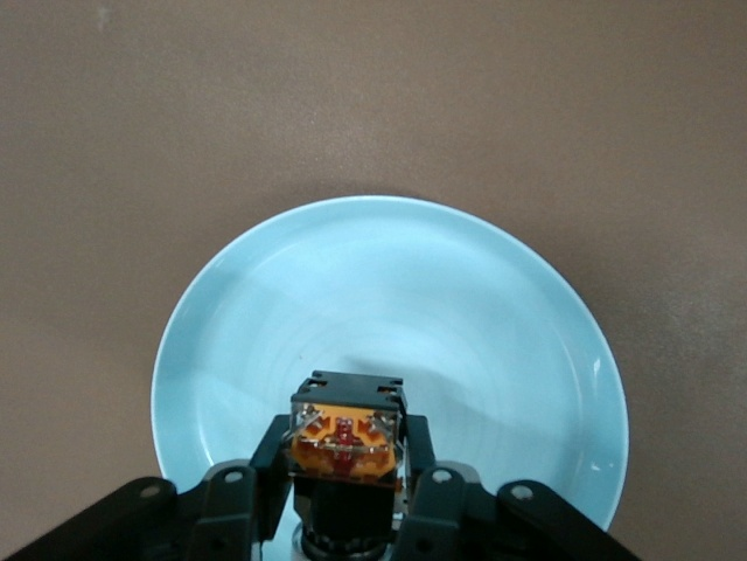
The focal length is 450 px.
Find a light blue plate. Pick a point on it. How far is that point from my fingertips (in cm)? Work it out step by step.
Where the fingertips would meet: at (348, 456), depth ≈ 16.4 cm
Light blue plate: at (411, 289), depth ≈ 17.6 cm
Forward = object depth − fingertip depth = 17.6 − 16.4 = 1.2 cm
Right of the fingertips ≈ 2.4 cm
Down from the fingertips ≈ -6.1 cm
Distance = √(forward² + right² + down²) = √(1.2² + 2.4² + (-6.1)²) = 6.7 cm
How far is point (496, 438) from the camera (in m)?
0.182
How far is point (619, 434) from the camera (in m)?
0.165
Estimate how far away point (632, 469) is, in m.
0.184
